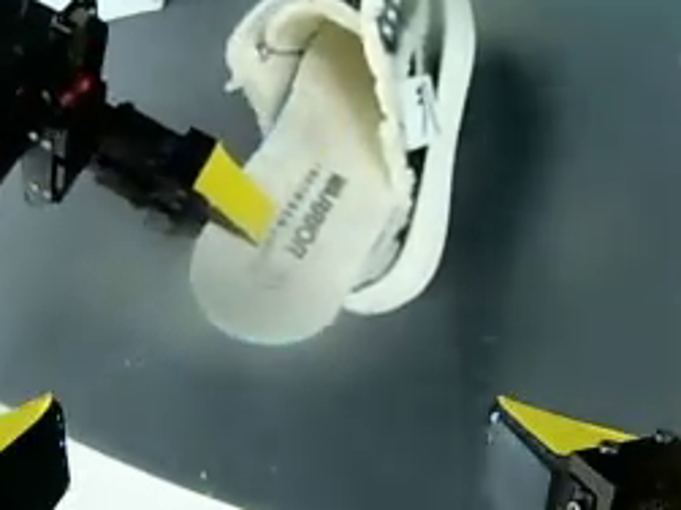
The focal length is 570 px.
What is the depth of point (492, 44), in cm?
32.9
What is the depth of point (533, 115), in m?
0.299
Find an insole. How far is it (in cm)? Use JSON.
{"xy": [272, 291], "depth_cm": 22.8}
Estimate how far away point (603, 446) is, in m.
0.075
